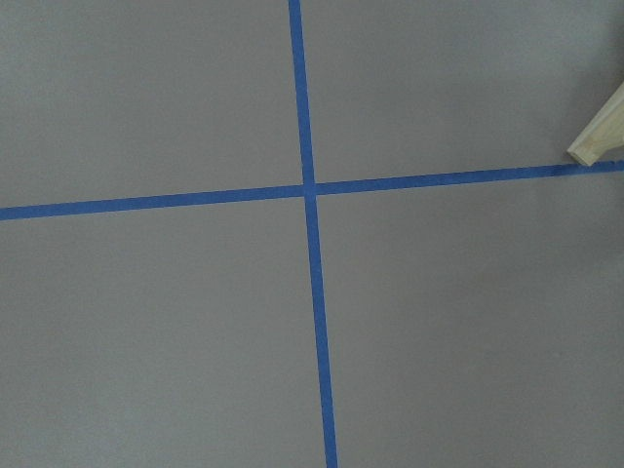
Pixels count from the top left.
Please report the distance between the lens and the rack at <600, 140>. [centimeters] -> 37.3 cm
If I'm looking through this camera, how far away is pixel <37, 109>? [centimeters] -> 37.1 cm
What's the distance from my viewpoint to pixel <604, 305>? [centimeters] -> 39.6 cm
